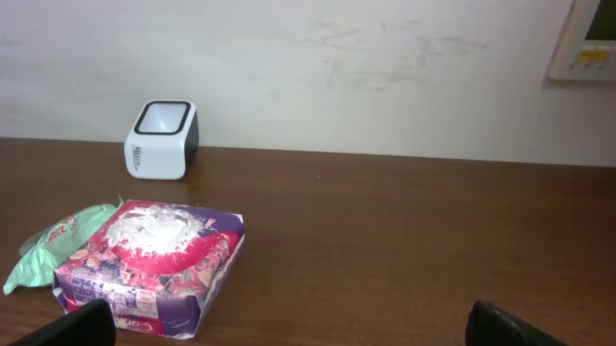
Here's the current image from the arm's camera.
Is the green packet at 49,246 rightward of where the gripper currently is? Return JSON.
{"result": false}
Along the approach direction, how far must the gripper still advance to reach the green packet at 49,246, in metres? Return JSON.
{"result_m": 0.200}
